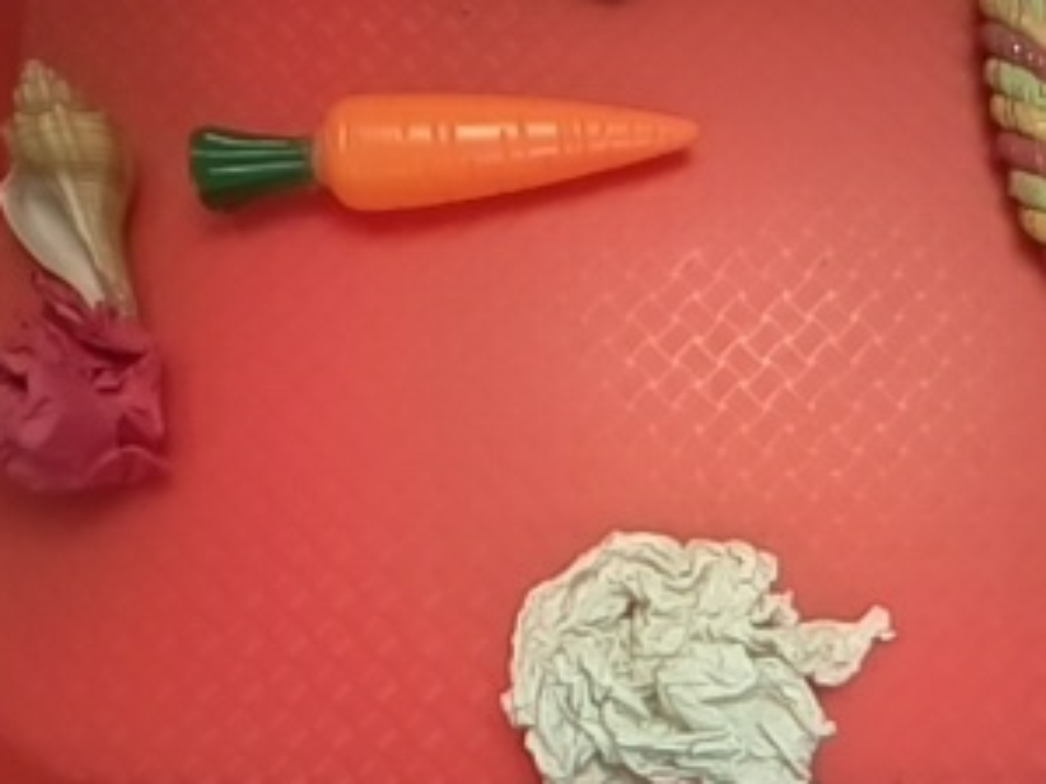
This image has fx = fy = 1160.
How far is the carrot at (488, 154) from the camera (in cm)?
29.3
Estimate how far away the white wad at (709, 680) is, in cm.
27.6
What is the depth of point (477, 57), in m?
0.31
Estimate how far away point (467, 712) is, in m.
0.29
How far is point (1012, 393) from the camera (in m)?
0.30
